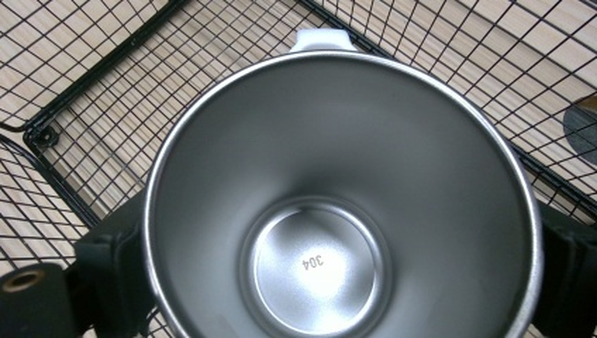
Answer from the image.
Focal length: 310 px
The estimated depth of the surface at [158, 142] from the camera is 20 centimetres.
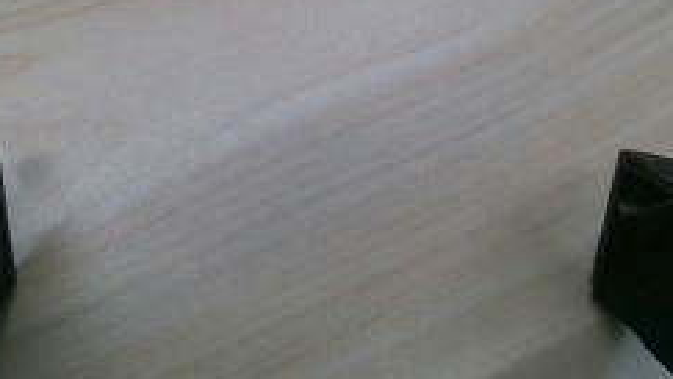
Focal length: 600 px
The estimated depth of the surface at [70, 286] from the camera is 10 centimetres.
